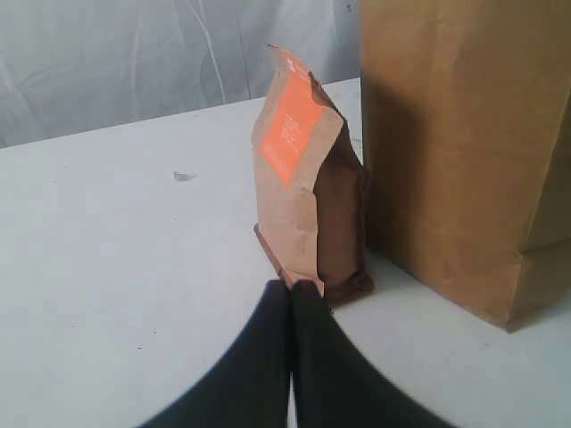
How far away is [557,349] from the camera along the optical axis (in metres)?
0.287

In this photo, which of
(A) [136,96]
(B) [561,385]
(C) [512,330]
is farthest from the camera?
(A) [136,96]

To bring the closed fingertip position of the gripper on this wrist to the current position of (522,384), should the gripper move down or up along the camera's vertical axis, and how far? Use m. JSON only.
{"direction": "down", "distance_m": 0.084}

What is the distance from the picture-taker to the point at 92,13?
2.274 ft

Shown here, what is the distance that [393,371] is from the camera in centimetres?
28.6

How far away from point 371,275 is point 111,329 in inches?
8.27

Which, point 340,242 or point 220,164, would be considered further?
point 220,164

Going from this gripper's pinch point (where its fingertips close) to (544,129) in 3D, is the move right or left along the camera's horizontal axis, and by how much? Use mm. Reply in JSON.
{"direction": "right", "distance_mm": 128}

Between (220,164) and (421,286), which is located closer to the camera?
(421,286)

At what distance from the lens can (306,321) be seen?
0.092 meters

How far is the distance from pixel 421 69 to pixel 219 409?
238 millimetres

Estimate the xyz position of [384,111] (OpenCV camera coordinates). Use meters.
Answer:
(0.068, -0.055, 0.297)

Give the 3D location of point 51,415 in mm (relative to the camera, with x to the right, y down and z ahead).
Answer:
(-150, 142, 286)

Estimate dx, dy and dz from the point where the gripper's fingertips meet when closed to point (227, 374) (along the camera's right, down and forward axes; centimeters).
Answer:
(-1.1, -0.2, -4.6)

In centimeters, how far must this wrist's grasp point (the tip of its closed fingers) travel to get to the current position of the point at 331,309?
22.5

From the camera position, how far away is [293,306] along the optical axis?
99 millimetres

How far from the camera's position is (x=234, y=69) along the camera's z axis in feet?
2.582

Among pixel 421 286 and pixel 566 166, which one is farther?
pixel 421 286

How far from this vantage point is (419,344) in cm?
30.1

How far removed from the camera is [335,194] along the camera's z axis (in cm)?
28.6

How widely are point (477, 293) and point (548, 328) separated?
0.051 metres

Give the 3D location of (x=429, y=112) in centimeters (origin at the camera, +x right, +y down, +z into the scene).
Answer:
(8.8, -4.9, 26.7)

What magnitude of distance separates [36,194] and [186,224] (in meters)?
0.229

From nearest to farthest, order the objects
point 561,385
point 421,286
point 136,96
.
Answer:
point 561,385, point 421,286, point 136,96

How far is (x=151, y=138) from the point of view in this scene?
66.2 cm

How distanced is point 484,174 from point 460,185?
19 millimetres

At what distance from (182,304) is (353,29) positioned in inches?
23.23
